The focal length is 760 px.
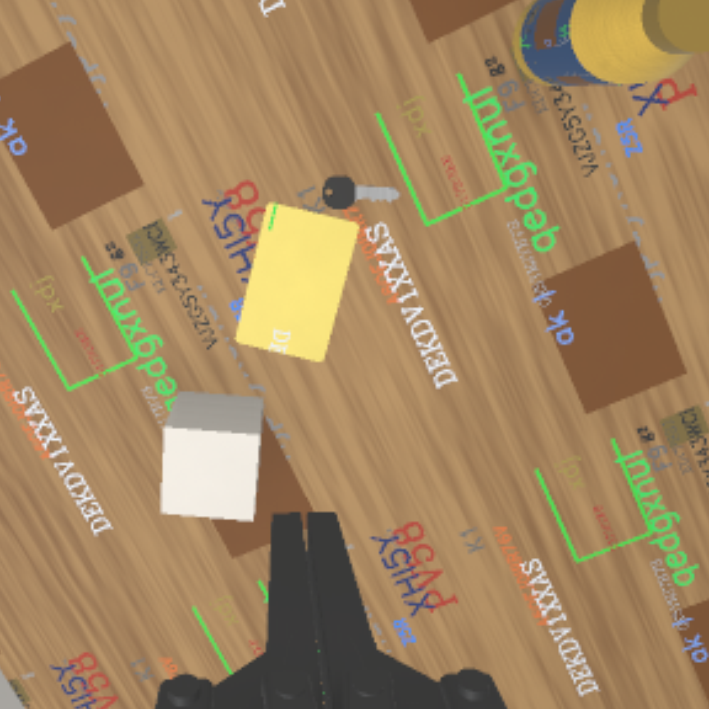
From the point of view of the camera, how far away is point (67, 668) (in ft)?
1.69

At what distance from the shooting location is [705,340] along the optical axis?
467 mm

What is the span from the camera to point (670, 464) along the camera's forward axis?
492 mm

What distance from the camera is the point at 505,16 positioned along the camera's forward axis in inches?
15.63

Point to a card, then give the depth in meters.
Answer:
(296, 281), 0.436 meters

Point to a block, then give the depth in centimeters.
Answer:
(212, 456), 41.3 centimeters

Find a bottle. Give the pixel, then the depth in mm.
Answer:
(628, 23), 286 mm

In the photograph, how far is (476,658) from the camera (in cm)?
53.0

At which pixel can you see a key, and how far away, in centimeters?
(353, 193), 41.9 centimeters
